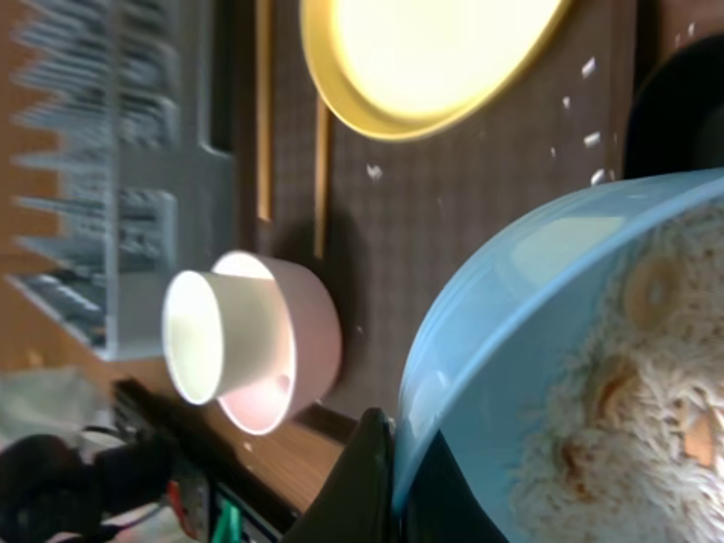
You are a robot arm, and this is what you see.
**Question:** Which way is the small white cup seen at x=222, y=308 from the gripper, left or right?
**Answer:** The small white cup seen at x=222, y=308? left.

**Question:** Tell me whether the jaws would still fall short of the small white cup seen at x=222, y=308 once pushed 110 millimeters along their axis. True or false?
**Answer:** True

